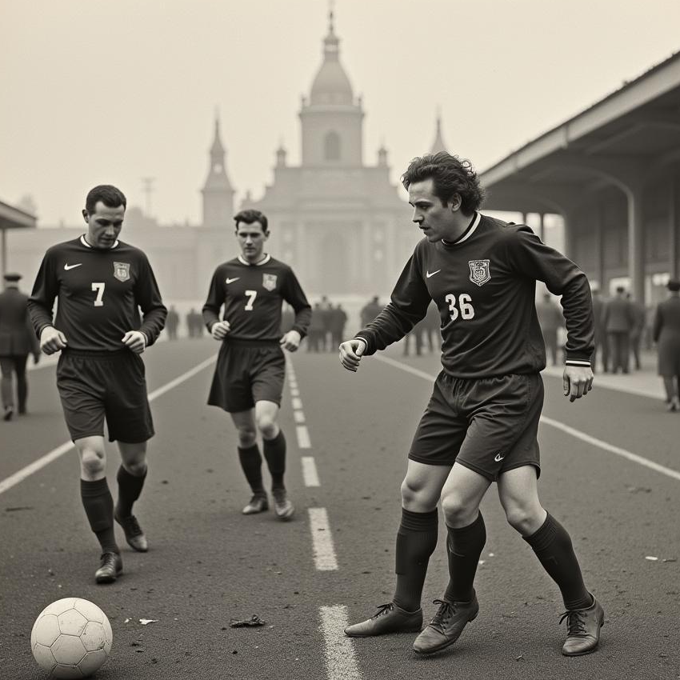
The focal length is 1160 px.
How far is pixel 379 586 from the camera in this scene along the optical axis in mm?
5766

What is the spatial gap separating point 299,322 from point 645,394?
38.4 feet

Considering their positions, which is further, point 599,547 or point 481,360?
point 599,547

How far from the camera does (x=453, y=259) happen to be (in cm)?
451

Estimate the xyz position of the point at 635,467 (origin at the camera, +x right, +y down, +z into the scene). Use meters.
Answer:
(2.57, 1.11, 10.06)

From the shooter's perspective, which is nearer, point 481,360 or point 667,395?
point 481,360

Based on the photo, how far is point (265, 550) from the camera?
22.2 ft

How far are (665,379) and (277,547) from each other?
32.7 feet

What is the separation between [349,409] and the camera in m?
16.6

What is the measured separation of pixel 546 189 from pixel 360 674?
34.5 m

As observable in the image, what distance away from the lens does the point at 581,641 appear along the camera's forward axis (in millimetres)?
4553

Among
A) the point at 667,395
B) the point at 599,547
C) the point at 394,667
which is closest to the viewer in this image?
the point at 394,667

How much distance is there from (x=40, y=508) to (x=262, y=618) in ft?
11.9

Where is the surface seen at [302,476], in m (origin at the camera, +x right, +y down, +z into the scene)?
(-0.33, 1.17, 9.95)

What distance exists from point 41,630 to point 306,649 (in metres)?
1.04

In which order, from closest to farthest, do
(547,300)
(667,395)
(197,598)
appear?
1. (197,598)
2. (667,395)
3. (547,300)

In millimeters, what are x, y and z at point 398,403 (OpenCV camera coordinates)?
(880, 951, 17384)

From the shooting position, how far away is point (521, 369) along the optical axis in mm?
4480

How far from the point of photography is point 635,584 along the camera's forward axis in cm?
577

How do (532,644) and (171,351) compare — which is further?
(171,351)

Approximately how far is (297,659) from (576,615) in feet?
3.70

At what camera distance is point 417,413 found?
1575cm

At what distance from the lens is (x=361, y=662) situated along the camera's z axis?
448 cm
